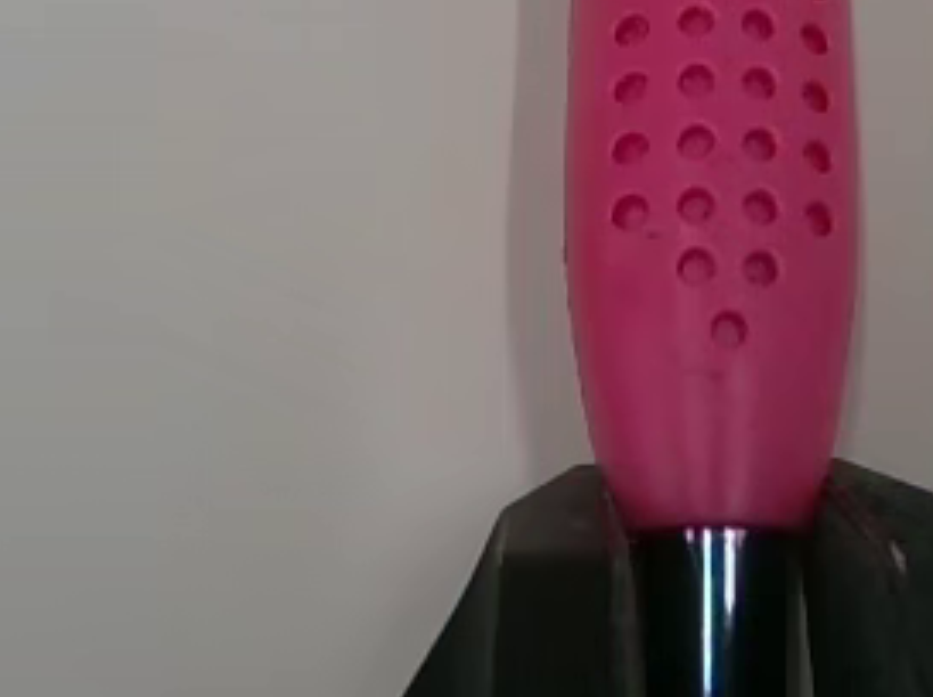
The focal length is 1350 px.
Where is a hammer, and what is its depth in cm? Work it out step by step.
Position in the image: (709, 66)
Opposite edges: (582, 375), (842, 375)
Size in pixels = 842 - 582 = 260 px
Real size ≈ 1.8 cm
Distance from the camera = focal length · real size / size in pixels = 1350 · 1.8 / 260 = 9.3 cm
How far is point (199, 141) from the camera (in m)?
0.104
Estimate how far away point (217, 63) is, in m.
0.106
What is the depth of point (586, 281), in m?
0.092
